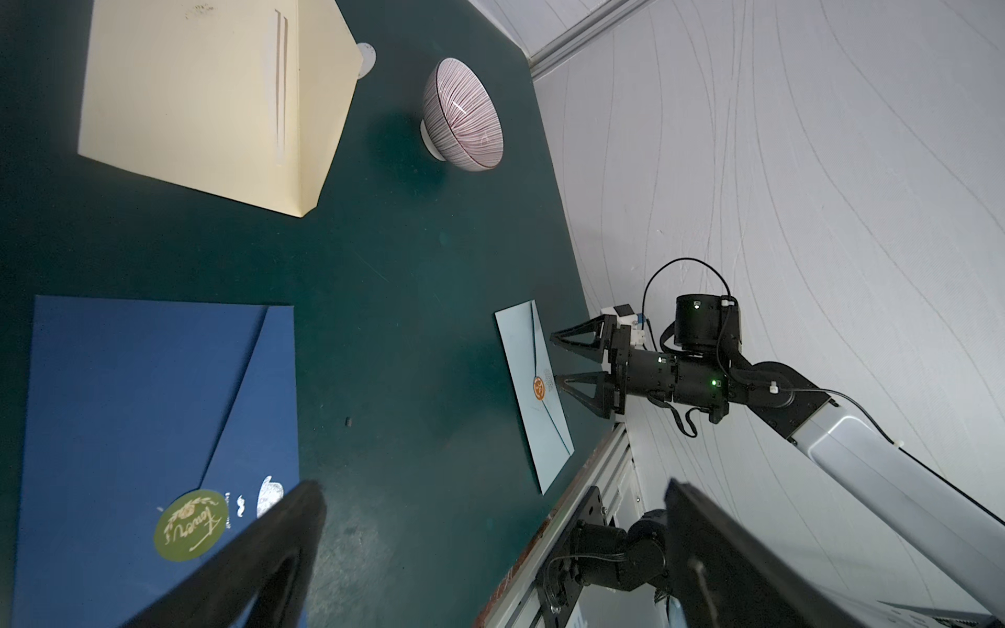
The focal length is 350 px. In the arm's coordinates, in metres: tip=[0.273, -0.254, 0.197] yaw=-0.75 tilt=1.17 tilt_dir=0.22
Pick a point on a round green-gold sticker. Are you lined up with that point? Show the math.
Round green-gold sticker: pixel (193, 519)
Where the gripper would land if lowered vertically: (231, 480)
Gap right in the picture ≈ -0.013 m
Gap up in the picture ≈ -0.017 m
Picture right, in the arm's axes = (cos(yaw), sin(yaw)) = (cos(-0.75), sin(-0.75)) = (0.732, -0.682)
Picture up, in the arm's axes = (-sin(yaw), cos(yaw)) = (0.682, 0.732)
Move = gap right · picture right + gap up · picture up = -0.013 · (0.732, -0.682) + (-0.017) · (0.682, 0.732) = (-0.021, -0.004) m
Goal = tip + move = (0.273, -0.254) + (-0.021, -0.004) = (0.252, -0.258) m
Length of the move = √((-0.021)² + (-0.004)²) = 0.021 m
Lined up (within 0.02 m)? 0.021 ≥ 0.02, so no
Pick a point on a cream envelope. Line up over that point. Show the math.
Cream envelope: pixel (221, 83)
Where the gripper would land if lowered vertically: (231, 480)
Gap right in the picture ≈ -0.064 m
Gap up in the picture ≈ 0.227 m
Picture right, in the arm's axes = (cos(yaw), sin(yaw)) = (cos(-0.75), sin(-0.75)) = (0.732, -0.682)
Picture up, in the arm's axes = (-sin(yaw), cos(yaw)) = (0.682, 0.732)
Move = gap right · picture right + gap up · picture up = -0.064 · (0.732, -0.682) + 0.227 · (0.682, 0.732) = (0.108, 0.210) m
Goal = tip + move = (0.273, -0.254) + (0.108, 0.210) = (0.381, -0.044) m
Length of the move = √(0.108² + 0.210²) = 0.236 m
Lined up to begin with (within 0.02 m)? 0.236 ≥ 0.02, so no
